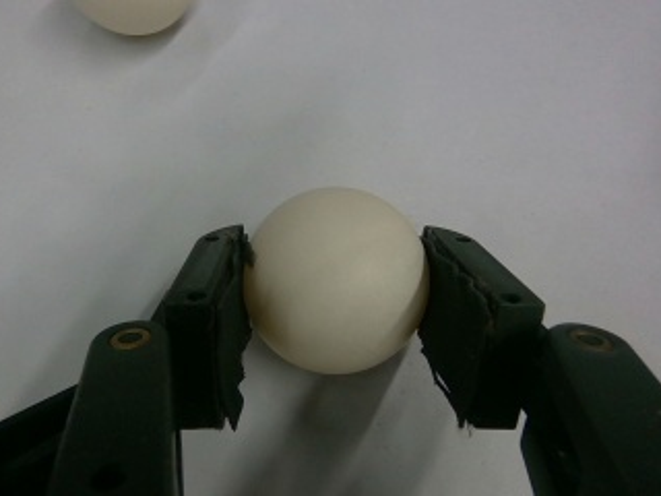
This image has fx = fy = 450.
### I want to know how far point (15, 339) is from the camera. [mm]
About 106 millimeters

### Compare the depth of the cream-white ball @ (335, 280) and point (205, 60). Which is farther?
Point (205, 60)

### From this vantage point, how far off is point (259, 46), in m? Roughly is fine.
About 0.14 meters

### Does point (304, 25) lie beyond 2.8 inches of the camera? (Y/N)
Y

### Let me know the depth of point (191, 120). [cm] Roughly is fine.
About 13 centimeters

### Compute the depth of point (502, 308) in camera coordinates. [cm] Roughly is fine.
About 7 centimeters

